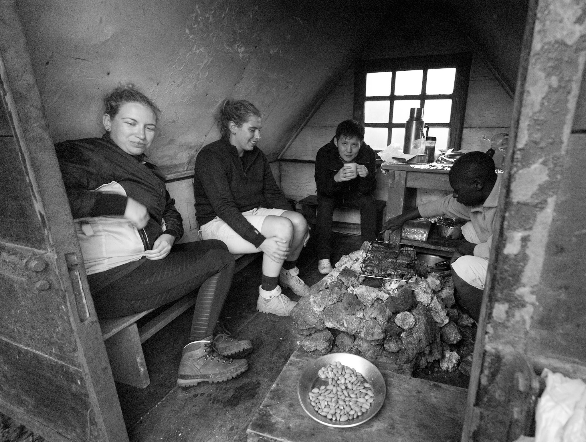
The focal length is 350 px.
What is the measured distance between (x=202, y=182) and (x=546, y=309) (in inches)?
89.4

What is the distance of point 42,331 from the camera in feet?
4.70

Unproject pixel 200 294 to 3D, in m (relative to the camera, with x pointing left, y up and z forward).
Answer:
(0.55, -0.44, 2.09)

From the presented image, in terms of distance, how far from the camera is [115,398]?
1521 mm

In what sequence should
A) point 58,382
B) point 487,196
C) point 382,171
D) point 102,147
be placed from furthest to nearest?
point 382,171 → point 487,196 → point 102,147 → point 58,382

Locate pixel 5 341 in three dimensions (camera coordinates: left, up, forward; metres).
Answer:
(1.31, -0.55, 1.60)

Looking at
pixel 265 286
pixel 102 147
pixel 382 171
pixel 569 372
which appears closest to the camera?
pixel 569 372

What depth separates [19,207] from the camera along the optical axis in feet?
4.12

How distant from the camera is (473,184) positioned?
2.26m

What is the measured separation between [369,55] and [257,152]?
2060 mm

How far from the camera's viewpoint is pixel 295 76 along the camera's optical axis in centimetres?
332

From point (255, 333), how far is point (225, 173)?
1209 millimetres

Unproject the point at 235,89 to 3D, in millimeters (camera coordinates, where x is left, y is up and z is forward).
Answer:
(455, 1046, 2779)

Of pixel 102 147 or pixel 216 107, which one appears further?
pixel 216 107

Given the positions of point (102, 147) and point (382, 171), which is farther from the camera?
point (382, 171)

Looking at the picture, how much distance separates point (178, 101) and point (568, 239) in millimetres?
2335

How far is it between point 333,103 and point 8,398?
403 centimetres

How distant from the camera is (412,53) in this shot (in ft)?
12.7

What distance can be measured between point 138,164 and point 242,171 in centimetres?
97

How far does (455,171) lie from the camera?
7.55ft

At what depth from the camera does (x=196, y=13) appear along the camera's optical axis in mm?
1968

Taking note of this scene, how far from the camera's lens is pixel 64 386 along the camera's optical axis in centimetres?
149

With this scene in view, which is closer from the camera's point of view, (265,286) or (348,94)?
(265,286)
